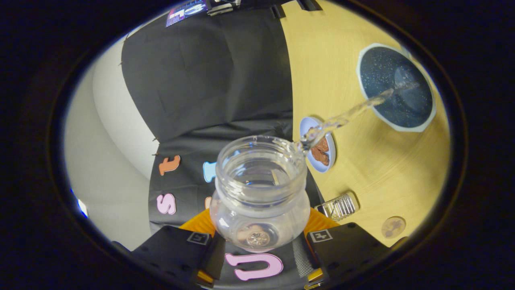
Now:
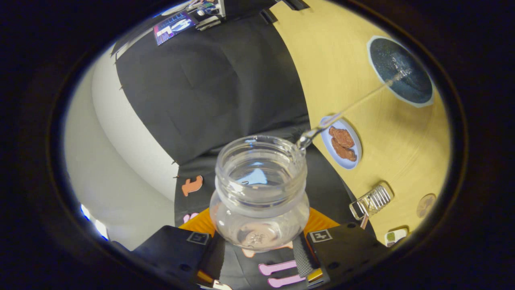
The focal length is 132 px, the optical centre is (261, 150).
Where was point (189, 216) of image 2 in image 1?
[162, 196]
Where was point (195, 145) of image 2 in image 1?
[178, 125]
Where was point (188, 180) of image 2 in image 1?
[166, 159]
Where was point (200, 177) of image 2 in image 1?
[178, 156]
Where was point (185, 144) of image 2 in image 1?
[169, 123]
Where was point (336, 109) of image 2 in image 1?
[319, 112]
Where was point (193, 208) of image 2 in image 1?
[167, 188]
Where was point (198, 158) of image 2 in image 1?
[179, 138]
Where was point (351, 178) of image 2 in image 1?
[322, 181]
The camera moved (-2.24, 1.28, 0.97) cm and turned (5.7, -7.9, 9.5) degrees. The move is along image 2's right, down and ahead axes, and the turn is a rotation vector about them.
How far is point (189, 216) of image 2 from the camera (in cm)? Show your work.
In image 1: (162, 196)
Lens distortion: too large to triangulate
Estimated depth ≈ 87.1 cm
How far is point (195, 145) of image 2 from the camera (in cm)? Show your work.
In image 1: (178, 125)
Lens distortion: too large to triangulate
Estimated depth ≈ 102.9 cm
